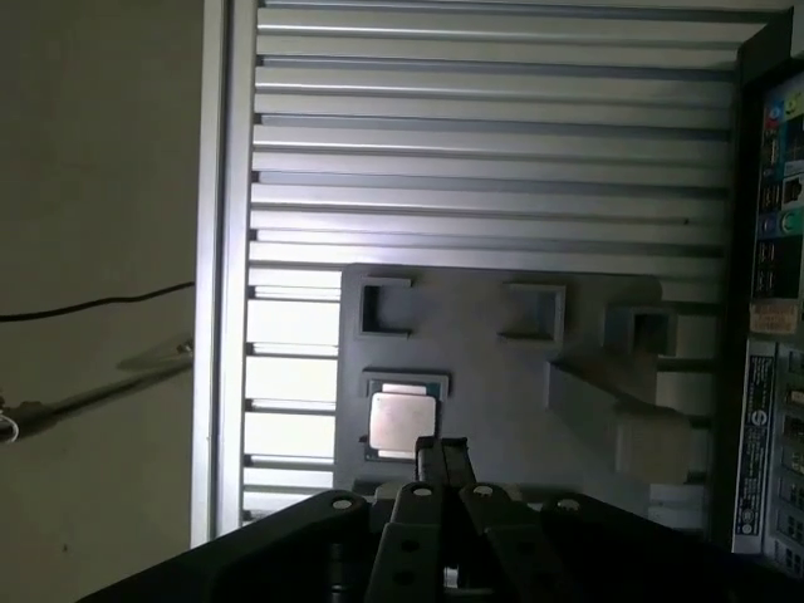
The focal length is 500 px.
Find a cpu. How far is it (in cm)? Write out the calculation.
Position in the image: (402, 421)
Edge pixels: (370, 424), (436, 429)
Size in pixels = √((436 − 370)² + (429 − 424)²) = 66 px
True size ≈ 4.3 cm
Distance = focal length × true size / size in pixels = 500 × 4.3 / 66 = 32.6 cm
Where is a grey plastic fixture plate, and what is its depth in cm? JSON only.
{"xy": [503, 364], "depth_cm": 33.8}
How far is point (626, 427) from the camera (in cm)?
20.2
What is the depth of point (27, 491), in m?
1.204
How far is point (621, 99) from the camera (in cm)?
33.7
